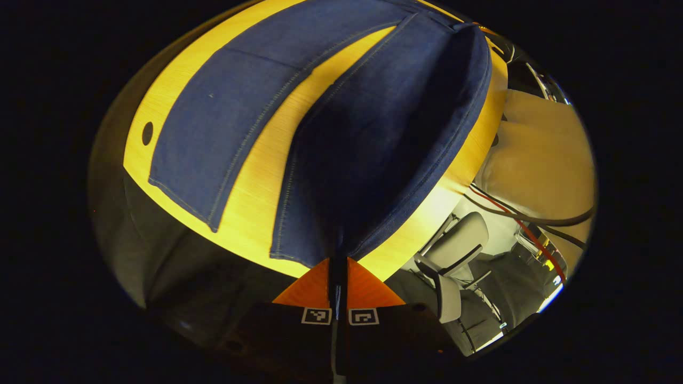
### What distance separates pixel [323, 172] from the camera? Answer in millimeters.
Approximately 196 mm.

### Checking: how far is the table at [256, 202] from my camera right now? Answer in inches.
Approximately 8.7 in.

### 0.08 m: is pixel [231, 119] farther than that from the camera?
Yes.

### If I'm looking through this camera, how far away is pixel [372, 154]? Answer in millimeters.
Approximately 183 mm.

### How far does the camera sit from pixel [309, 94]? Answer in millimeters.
Approximately 155 mm.

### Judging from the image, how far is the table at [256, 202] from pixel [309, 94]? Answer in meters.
Approximately 0.176 m.

